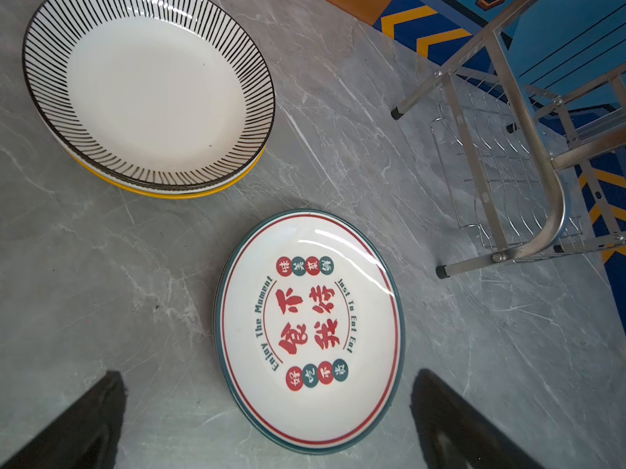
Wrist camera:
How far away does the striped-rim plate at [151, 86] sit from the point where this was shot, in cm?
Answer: 25.6 cm
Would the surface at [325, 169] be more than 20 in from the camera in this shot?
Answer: Nope
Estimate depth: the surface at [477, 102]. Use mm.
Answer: 617 mm
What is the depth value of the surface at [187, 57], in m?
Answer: 0.280 m
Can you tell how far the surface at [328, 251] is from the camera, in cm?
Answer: 32.4 cm
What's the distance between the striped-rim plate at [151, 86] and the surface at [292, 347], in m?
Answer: 0.264 m
